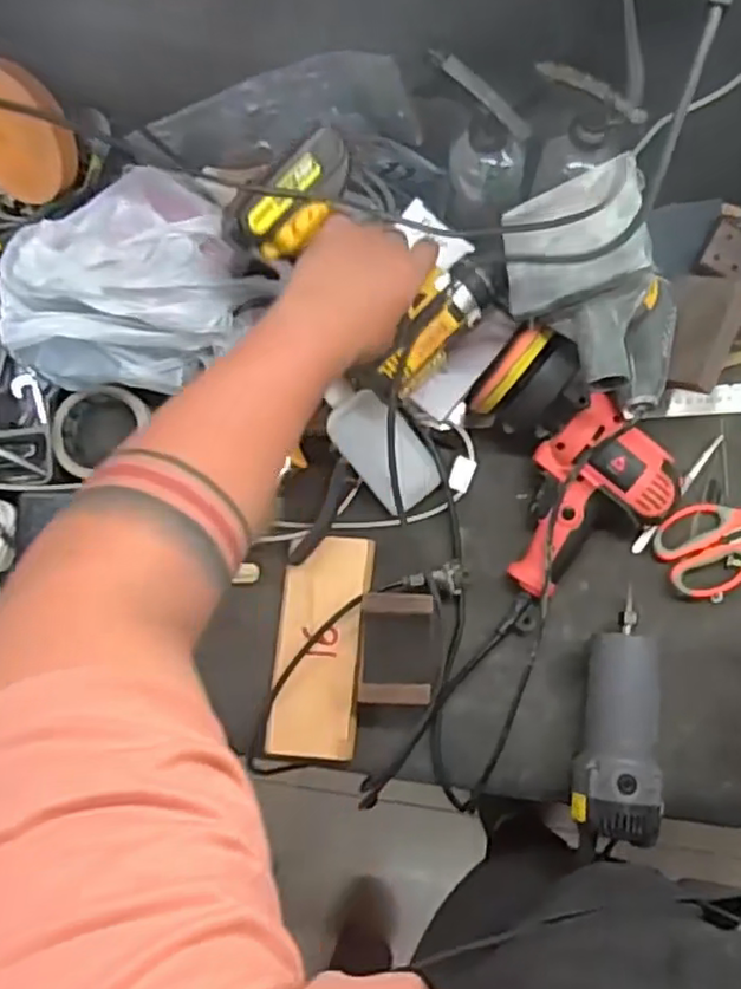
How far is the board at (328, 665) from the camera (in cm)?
69.9
